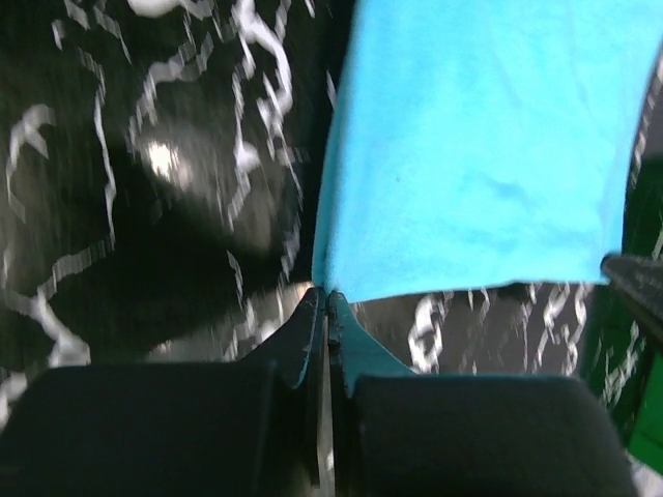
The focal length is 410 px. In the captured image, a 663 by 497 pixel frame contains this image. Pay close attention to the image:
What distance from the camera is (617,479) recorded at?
2.8 cm

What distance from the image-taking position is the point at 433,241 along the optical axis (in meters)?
0.157

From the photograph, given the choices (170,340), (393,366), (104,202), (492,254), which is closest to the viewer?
(393,366)

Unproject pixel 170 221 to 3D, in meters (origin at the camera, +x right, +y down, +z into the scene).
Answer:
(-0.051, -0.010, 0.126)

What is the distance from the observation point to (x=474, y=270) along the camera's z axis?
18.0 cm

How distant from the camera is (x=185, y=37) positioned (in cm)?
11.4

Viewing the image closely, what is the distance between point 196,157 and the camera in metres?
0.125

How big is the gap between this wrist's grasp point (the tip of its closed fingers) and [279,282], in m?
0.021

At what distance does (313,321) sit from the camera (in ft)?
0.368

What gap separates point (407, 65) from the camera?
0.435 feet

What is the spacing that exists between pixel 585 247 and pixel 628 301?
49 millimetres

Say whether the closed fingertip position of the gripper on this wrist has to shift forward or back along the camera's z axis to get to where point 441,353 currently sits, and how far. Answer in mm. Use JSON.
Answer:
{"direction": "forward", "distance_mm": 76}

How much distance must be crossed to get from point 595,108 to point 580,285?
14.7 cm

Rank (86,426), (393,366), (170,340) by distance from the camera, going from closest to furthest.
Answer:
(86,426) → (393,366) → (170,340)

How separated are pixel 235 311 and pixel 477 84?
0.401ft

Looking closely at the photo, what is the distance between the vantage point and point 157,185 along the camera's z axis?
4.78 inches

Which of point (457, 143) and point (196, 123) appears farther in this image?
point (457, 143)

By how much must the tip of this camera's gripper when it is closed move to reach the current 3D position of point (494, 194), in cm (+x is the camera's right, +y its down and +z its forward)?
(6.9, -4.4, 1.8)

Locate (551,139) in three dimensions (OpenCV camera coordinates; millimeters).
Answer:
(99, -51, 182)

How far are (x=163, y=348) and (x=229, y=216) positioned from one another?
0.050 m

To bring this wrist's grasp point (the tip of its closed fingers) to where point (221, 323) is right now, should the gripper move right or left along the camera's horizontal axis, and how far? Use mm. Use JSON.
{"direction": "left", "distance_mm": 39}

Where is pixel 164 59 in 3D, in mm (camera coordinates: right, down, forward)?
(-48, -54, 113)

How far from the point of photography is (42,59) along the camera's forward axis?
3.89 inches

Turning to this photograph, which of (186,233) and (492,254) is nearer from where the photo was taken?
(186,233)

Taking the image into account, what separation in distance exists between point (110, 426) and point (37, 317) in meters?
0.107

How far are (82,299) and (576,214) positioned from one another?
236mm
